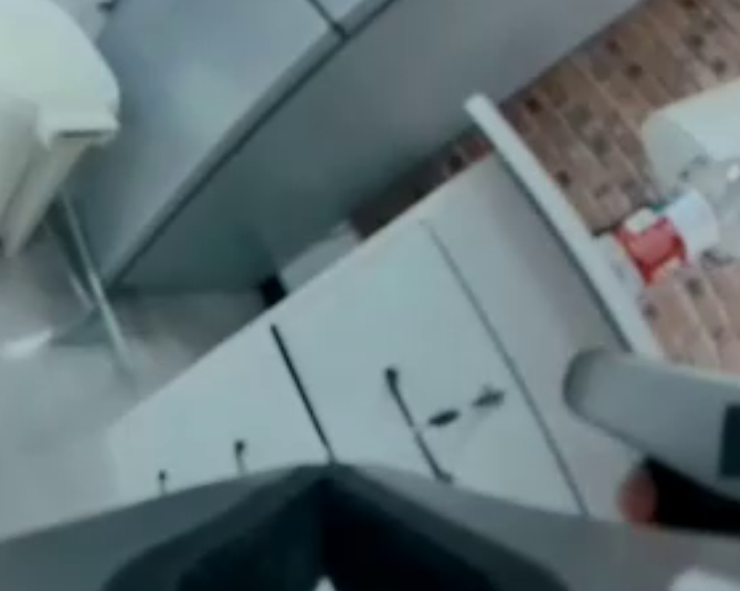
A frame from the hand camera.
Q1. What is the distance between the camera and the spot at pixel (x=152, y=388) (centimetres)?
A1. 70.0 cm

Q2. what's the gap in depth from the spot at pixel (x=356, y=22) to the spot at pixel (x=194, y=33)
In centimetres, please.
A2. 8.1 cm

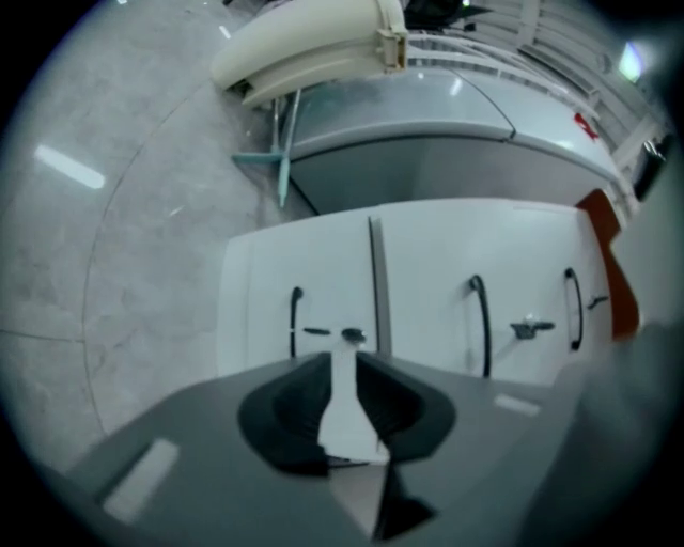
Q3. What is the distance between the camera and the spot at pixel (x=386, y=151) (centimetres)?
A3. 35.2 cm

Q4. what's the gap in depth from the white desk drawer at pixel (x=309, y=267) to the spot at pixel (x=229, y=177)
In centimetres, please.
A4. 6.9 cm

